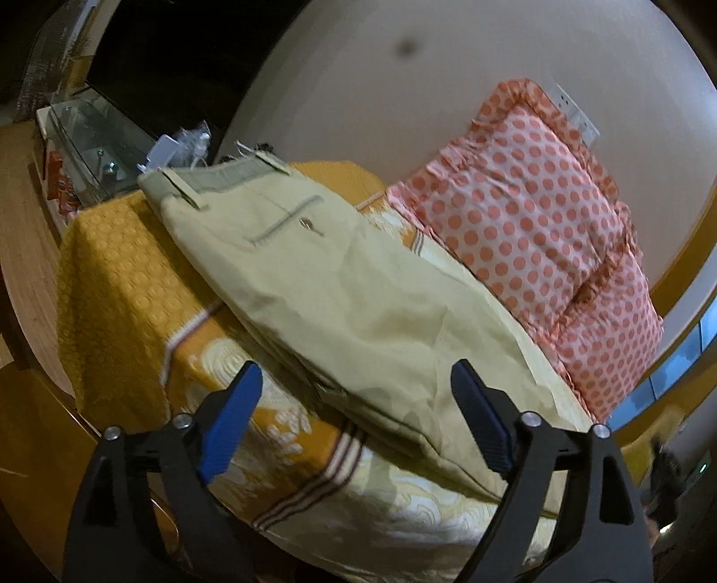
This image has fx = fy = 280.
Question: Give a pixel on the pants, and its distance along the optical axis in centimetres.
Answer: (x=341, y=287), 18.8 cm

